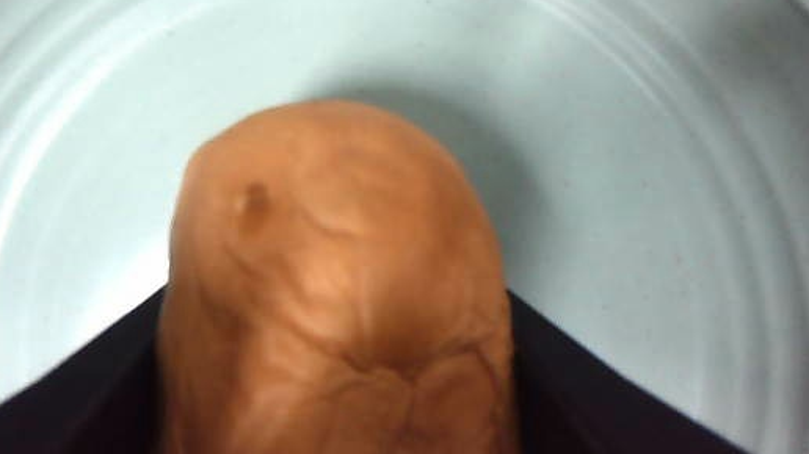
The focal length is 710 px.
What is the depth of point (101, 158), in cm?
13.5
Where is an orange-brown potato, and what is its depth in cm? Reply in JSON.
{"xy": [336, 343], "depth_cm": 7.8}
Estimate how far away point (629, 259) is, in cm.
12.6
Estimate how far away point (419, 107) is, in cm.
13.1
